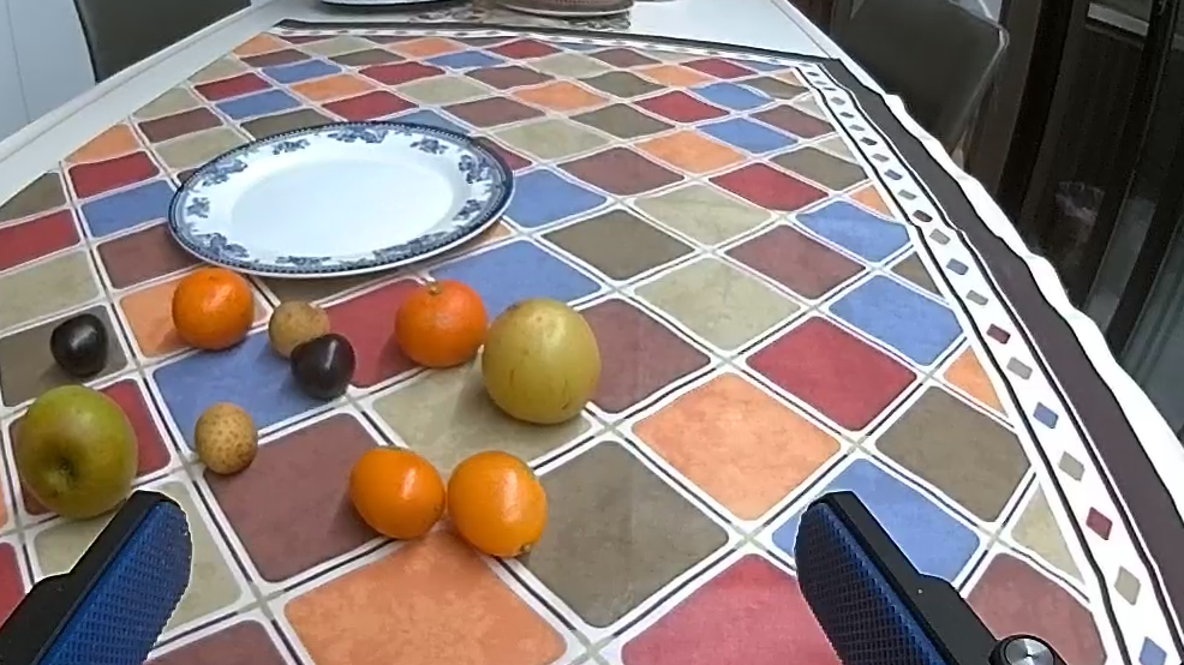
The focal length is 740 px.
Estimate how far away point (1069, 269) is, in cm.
149.5
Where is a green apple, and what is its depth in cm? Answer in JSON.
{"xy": [71, 438], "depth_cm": 22.7}
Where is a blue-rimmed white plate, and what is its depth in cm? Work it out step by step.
Location: (332, 201)
Edge pixels: (171, 219), (511, 179)
Apparent span = √((511 - 171)² + (219 - 179)²) = 342 px
Real span ≈ 21.5 cm
Distance from the camera = focal length × real span / apparent span = 740 × 21.5 / 342 = 46.5 cm
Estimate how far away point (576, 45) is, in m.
0.824
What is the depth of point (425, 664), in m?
0.205
